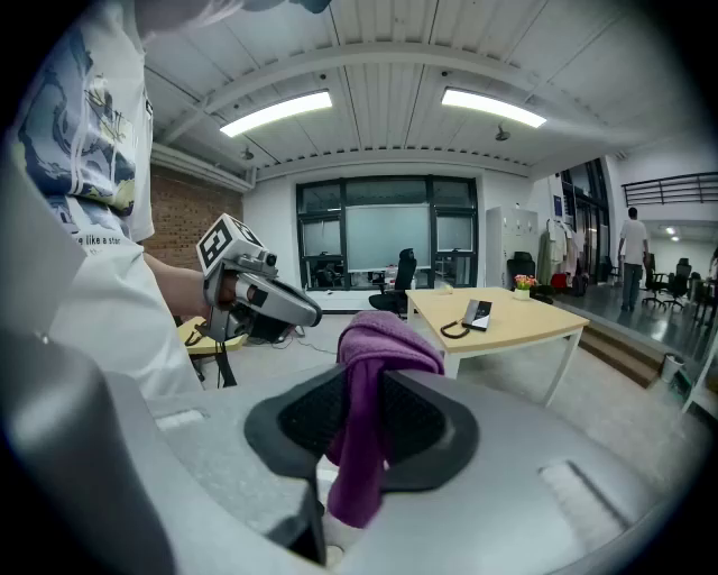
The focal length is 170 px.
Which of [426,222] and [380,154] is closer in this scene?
[380,154]

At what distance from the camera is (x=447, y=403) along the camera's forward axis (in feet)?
0.198

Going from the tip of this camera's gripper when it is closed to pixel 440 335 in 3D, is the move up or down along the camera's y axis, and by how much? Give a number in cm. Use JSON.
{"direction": "down", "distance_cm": 15.3}

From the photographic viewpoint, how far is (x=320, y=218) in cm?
297.1

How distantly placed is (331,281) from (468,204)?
3005mm

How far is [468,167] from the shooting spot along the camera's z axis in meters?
2.344

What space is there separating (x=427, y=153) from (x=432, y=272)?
205.6 centimetres

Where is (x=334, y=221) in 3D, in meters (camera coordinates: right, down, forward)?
(-0.558, -1.161, 2.971)

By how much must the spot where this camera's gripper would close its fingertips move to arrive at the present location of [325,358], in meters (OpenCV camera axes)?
(-0.406, 0.709, 1.568)

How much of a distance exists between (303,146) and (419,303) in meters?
2.735

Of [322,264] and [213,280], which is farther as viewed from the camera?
[322,264]

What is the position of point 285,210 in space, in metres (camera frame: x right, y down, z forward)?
(-1.397, -1.310, 2.683)

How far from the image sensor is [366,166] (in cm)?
246.9

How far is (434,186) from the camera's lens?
279.5 cm

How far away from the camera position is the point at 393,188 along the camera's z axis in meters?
2.865

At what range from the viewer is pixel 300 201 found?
293.6cm

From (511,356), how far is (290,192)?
3921mm

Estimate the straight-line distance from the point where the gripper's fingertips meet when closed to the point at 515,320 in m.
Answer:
0.979

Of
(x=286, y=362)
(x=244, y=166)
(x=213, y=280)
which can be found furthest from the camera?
(x=244, y=166)

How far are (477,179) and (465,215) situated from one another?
28.64 inches

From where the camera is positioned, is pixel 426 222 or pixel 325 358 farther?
pixel 426 222

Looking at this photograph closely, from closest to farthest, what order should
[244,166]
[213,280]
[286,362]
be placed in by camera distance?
1. [213,280]
2. [286,362]
3. [244,166]

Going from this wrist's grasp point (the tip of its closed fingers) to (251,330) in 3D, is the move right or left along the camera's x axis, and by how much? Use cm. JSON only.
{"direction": "left", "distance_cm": 13.4}

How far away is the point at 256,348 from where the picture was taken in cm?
180.2

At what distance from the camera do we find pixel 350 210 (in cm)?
293.0

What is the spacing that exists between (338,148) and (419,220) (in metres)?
1.819

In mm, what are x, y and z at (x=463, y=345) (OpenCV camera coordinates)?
(362, 220, 561)
